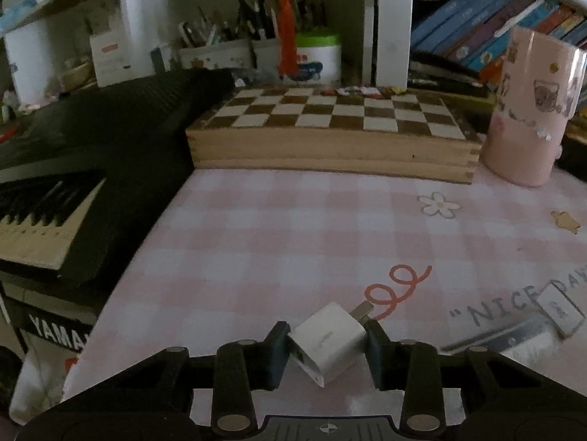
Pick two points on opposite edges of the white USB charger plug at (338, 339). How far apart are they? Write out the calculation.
Actual span ≈ 2.7 cm
Opposite edges: (318, 311), (355, 361)
Span in pixels = √((355 − 318)² + (361 − 311)²) = 62 px
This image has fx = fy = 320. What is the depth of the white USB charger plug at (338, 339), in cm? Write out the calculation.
Distance = focal length × actual span / span in pixels = 320 × 2.7 / 62 = 13.9 cm
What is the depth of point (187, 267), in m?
0.219
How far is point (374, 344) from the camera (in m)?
0.114
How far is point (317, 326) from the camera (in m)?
0.134
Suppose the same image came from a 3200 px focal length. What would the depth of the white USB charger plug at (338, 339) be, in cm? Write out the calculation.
Distance = focal length × actual span / span in pixels = 3200 × 2.7 / 62 = 139.4 cm
